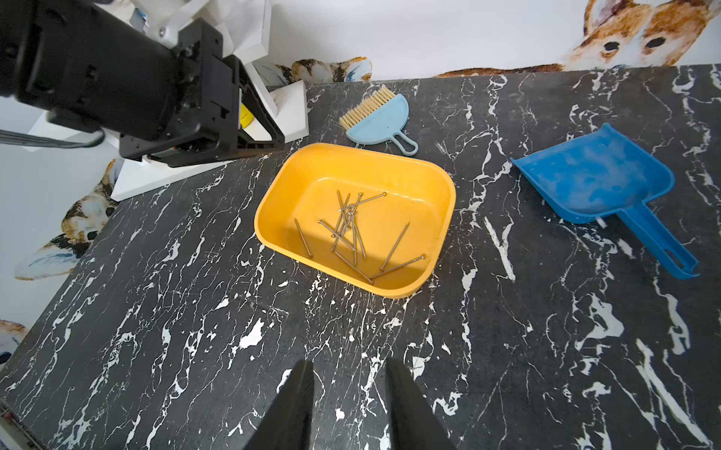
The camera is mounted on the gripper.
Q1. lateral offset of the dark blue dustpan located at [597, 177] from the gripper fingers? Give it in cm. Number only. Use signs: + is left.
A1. -30

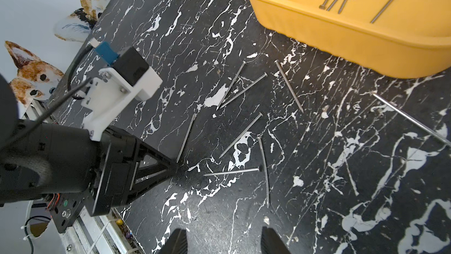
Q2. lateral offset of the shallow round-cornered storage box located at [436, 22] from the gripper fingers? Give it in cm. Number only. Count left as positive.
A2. -21

